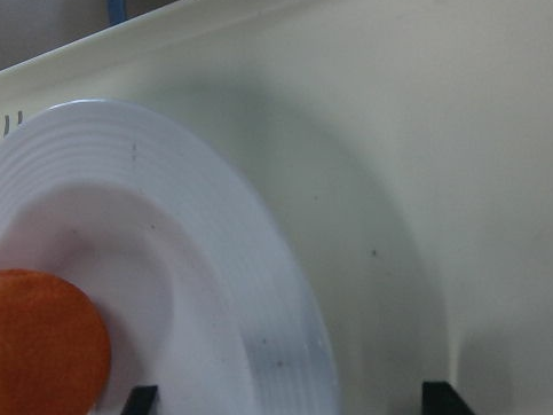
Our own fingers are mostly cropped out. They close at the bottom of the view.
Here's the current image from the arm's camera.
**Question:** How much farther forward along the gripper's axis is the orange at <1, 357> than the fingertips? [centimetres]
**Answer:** 2.3 cm along the approach axis.

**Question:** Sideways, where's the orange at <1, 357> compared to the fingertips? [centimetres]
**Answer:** Roughly 9.7 cm left for the orange at <1, 357>.

